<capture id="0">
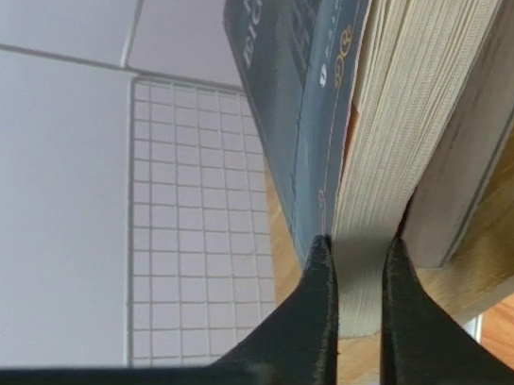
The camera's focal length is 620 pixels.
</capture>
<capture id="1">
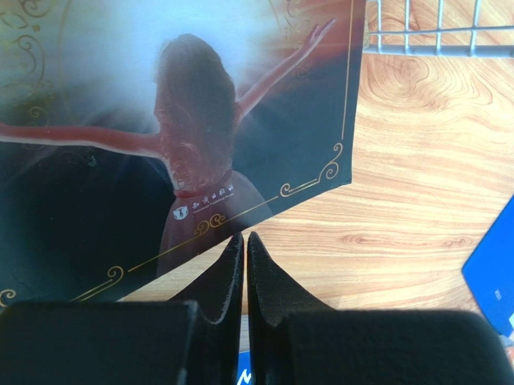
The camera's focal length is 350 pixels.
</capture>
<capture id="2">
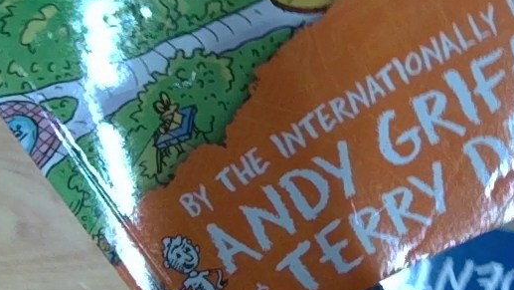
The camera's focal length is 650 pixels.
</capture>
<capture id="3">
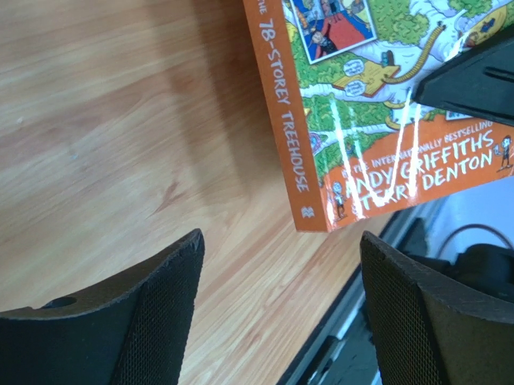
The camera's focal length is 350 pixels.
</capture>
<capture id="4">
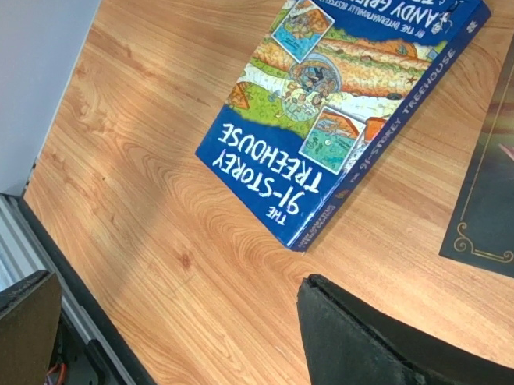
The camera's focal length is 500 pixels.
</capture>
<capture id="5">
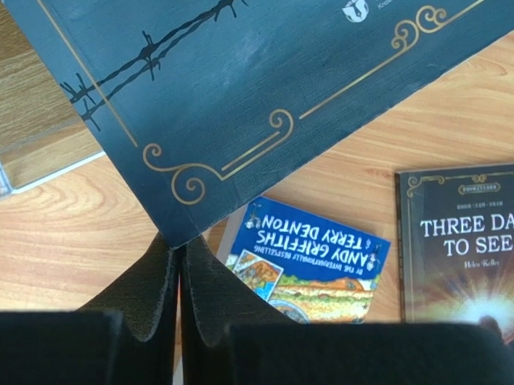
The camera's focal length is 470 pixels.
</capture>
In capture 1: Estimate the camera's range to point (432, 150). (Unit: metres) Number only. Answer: 0.23
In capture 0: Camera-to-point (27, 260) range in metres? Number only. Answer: 0.48
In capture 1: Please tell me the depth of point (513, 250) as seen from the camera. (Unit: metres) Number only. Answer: 0.38
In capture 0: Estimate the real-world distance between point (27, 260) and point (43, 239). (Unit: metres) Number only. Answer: 0.02
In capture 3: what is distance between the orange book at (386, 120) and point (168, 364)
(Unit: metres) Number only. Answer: 0.16
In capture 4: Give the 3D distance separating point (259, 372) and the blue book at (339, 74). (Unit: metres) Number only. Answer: 0.23
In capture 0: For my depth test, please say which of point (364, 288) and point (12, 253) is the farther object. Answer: point (12, 253)
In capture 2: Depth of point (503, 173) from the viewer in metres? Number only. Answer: 0.11
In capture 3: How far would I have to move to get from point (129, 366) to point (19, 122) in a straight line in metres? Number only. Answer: 0.14
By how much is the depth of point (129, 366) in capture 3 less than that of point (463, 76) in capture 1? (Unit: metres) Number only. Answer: 0.13
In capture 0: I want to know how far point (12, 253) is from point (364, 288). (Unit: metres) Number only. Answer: 0.42
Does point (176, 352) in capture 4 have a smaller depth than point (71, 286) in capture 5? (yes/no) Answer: no
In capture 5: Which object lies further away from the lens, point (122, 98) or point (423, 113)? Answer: point (423, 113)
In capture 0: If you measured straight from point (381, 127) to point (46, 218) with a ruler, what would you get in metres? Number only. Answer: 0.41
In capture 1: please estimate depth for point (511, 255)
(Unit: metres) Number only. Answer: 0.38
